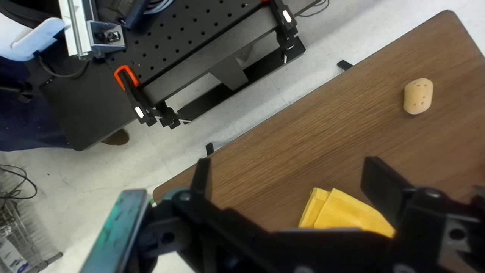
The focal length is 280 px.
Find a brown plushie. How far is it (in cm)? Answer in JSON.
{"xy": [418, 96], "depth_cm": 44.9}
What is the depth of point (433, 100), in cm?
47.3
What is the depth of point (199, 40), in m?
0.454
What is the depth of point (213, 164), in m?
0.530
